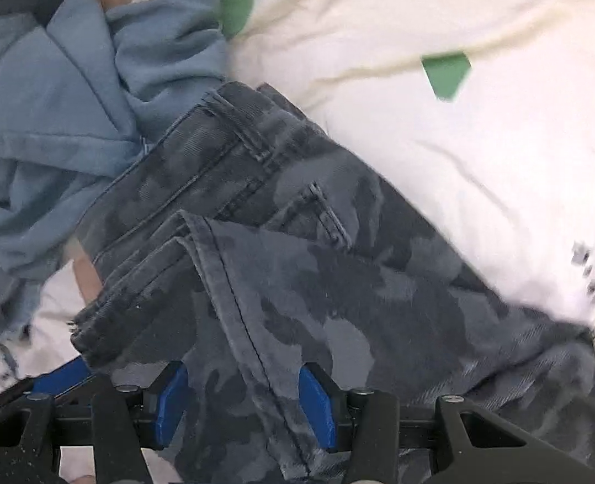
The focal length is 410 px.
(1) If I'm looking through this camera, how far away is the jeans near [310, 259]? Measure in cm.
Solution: 25.1cm
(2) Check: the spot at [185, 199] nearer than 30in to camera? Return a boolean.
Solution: True
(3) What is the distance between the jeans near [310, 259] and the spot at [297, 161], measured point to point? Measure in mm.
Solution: 70mm
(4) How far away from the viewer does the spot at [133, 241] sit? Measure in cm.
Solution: 28.4cm
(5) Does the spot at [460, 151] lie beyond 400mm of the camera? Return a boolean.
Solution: False
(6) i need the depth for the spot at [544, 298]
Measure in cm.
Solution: 24.0cm
